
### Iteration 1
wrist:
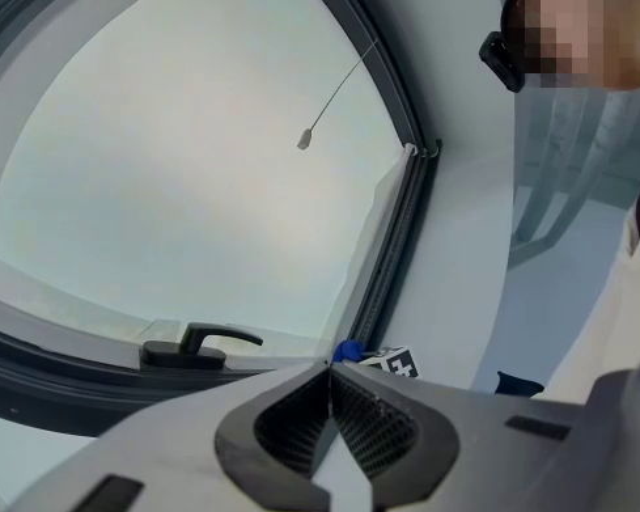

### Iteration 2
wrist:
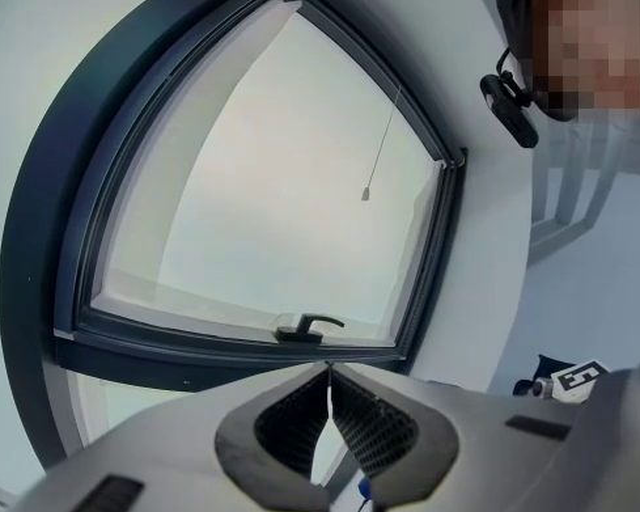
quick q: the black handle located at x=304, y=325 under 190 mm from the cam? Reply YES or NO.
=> NO
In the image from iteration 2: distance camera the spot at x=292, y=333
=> Its depth is about 393 mm.
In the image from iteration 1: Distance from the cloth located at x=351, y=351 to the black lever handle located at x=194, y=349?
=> approx 345 mm
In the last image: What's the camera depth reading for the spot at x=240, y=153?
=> About 325 mm.
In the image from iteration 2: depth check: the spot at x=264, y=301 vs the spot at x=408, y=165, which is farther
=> Looks like the spot at x=408, y=165.
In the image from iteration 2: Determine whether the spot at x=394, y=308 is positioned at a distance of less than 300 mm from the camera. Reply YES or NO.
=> NO
